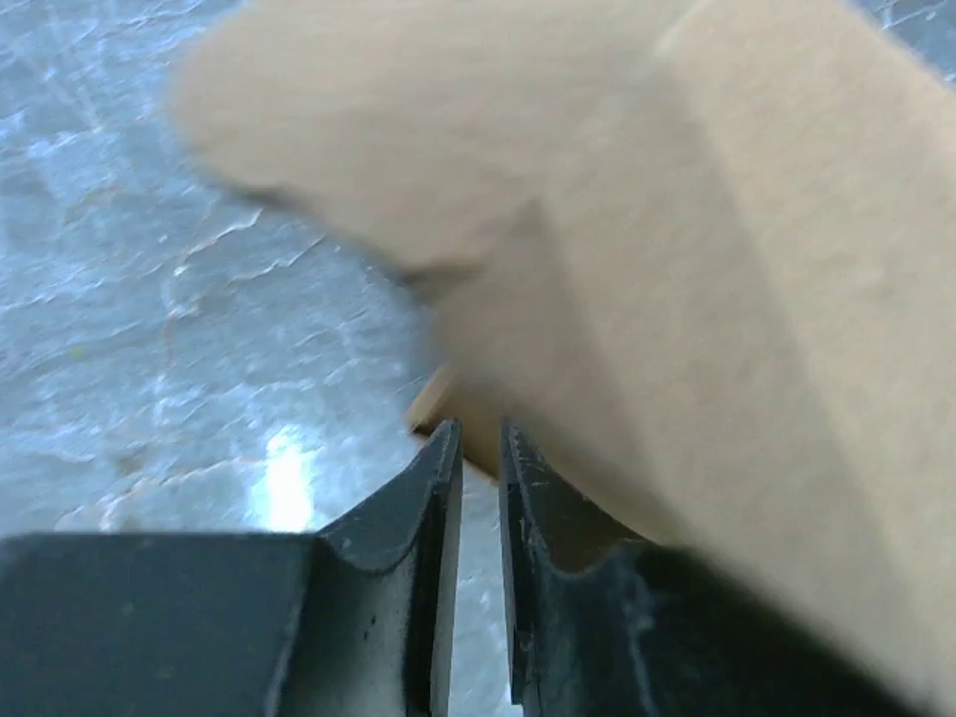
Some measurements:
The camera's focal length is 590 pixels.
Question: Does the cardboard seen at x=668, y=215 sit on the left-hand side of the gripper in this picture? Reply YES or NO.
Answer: NO

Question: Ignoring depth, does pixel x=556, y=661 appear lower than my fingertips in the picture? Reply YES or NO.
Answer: YES.

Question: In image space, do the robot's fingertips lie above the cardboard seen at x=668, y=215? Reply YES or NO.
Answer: NO.

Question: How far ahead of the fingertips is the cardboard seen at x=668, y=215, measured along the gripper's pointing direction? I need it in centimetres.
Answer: Still 12.7 centimetres.

